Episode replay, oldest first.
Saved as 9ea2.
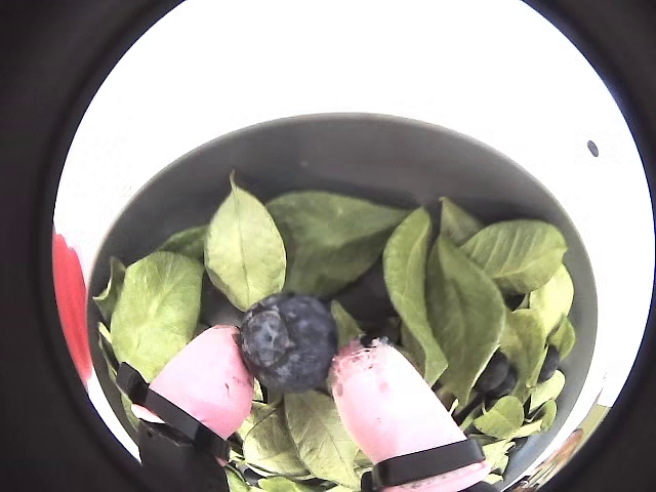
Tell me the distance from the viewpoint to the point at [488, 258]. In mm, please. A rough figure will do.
118

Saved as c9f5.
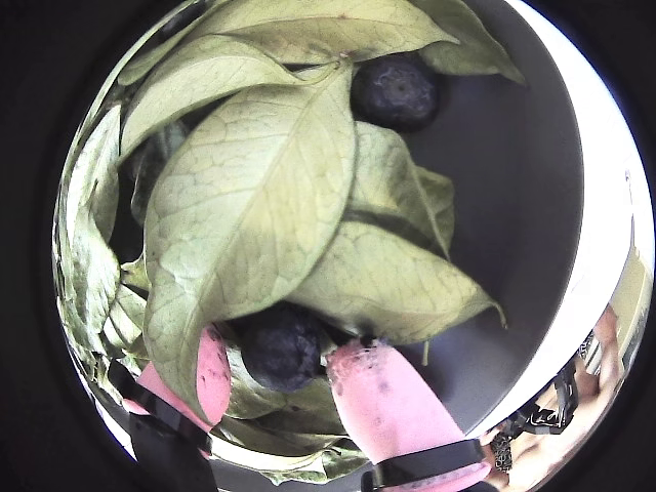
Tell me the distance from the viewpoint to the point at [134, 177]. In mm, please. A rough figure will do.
93

